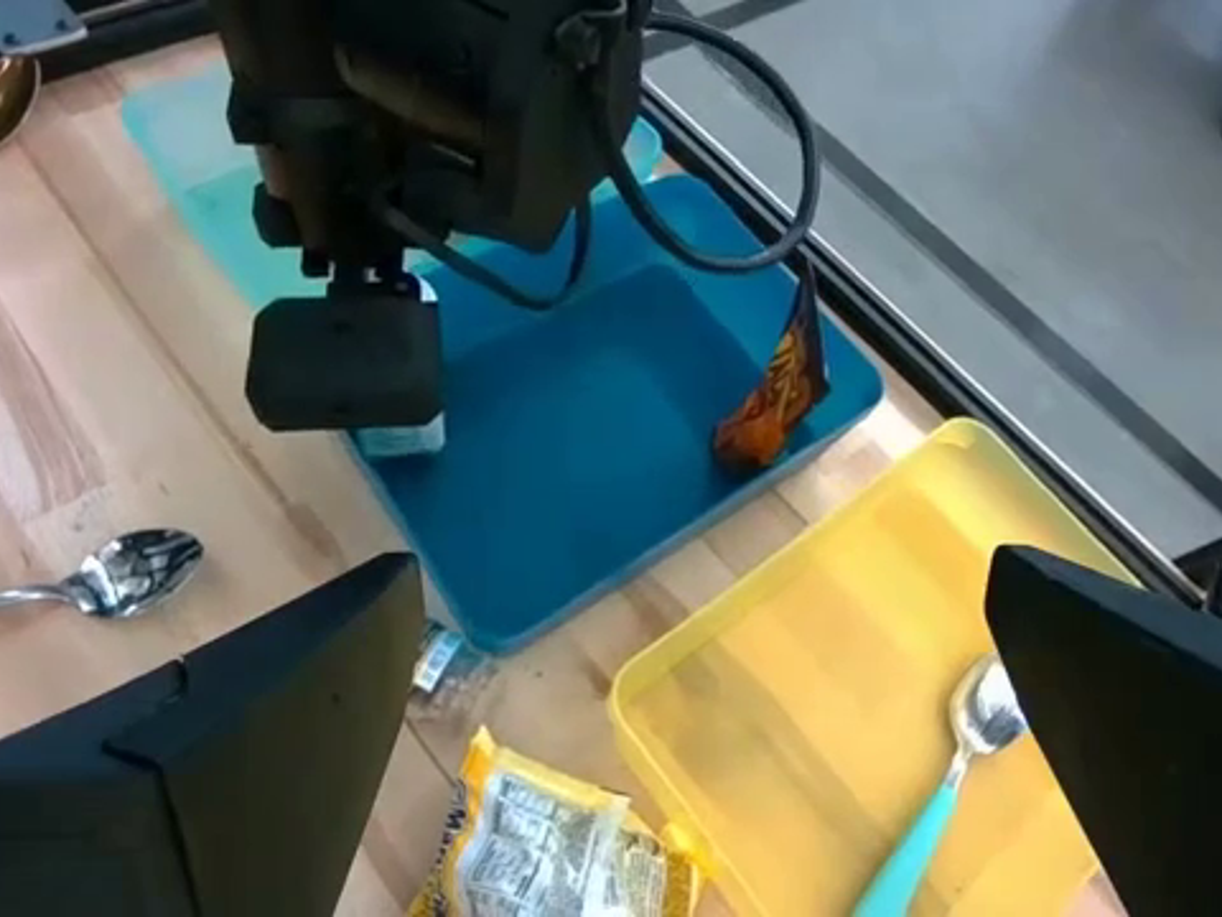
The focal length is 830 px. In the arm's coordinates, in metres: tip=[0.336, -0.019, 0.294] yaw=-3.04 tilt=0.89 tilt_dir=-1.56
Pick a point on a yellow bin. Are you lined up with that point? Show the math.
Yellow bin: pixel (780, 704)
Going straight down, the gripper lands at: (595, 825)
Offset right in the image ≈ 0.094 m
Offset up in the image ≈ 0.063 m
Image right, in the arm's axes = (cos(yaw), sin(yaw)) = (cos(-3.04), sin(-3.04)) = (-0.995, -0.101)
Image up, in the arm's axes = (-sin(yaw), cos(yaw)) = (0.101, -0.995)
Move = offset right × image right + offset up × image up = 0.094 × (-0.995, -0.101) + 0.063 × (0.101, -0.995) = (-0.087, -0.072) m
Goal = tip + move = (0.336, -0.019) + (-0.087, -0.072) = (0.249, -0.091) m
Length of the move = √((-0.087)² + (-0.072)²) = 0.113 m
Lined up (within 0.02 m)? 0.113 ≥ 0.02, so no
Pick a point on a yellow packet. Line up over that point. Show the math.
Yellow packet: pixel (553, 854)
Going straight down, the gripper lands at: (595, 825)
Offset right in the image ≈ -0.017 m
Offset up in the image ≈ -0.012 m
Image right, in the arm's axes = (cos(yaw), sin(yaw)) = (cos(-3.04), sin(-3.04)) = (-0.995, -0.101)
Image up, in the arm's axes = (-sin(yaw), cos(yaw)) = (0.101, -0.995)
Move = offset right × image right + offset up × image up = -0.017 × (-0.995, -0.101) + (-0.012) × (0.101, -0.995) = (0.016, 0.014) m
Goal = tip + move = (0.336, -0.019) + (0.016, 0.014) = (0.352, -0.005) m
Length of the move = √(0.016² + 0.014²) = 0.021 m
Lined up before moving (within 0.02 m)? 0.021 ≥ 0.02, so no
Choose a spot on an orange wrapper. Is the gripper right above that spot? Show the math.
Orange wrapper: pixel (749, 434)
Going straight down, the gripper lands at: (595, 825)
Offset right in the image ≈ 0.073 m
Offset up in the image ≈ 0.190 m
Image right, in the arm's axes = (cos(yaw), sin(yaw)) = (cos(-3.04), sin(-3.04)) = (-0.995, -0.101)
Image up, in the arm's axes = (-sin(yaw), cos(yaw)) = (0.101, -0.995)
Move = offset right × image right + offset up × image up = 0.073 × (-0.995, -0.101) + 0.190 × (0.101, -0.995) = (-0.053, -0.196) m
Goal = tip + move = (0.336, -0.019) + (-0.053, -0.196) = (0.283, -0.215) m
Length of the move = √((-0.053)² + (-0.196)²) = 0.203 m
Lined up (within 0.02 m)? 0.203 ≥ 0.02, so no
